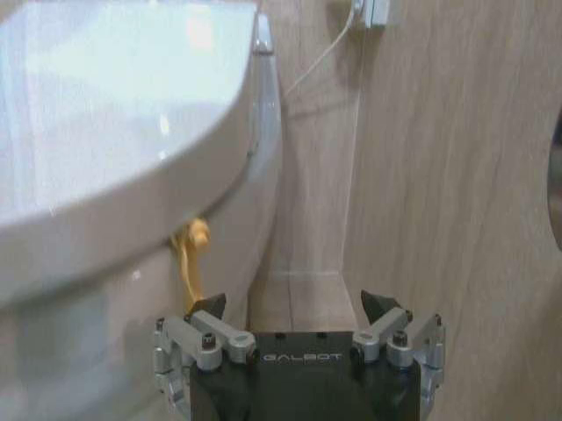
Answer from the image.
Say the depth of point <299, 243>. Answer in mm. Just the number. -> 906
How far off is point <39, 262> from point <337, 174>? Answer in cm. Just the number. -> 75.9
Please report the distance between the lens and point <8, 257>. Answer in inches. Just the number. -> 6.0
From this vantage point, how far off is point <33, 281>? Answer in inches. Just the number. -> 6.3
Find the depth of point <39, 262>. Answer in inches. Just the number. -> 6.3
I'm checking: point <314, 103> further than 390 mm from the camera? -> yep
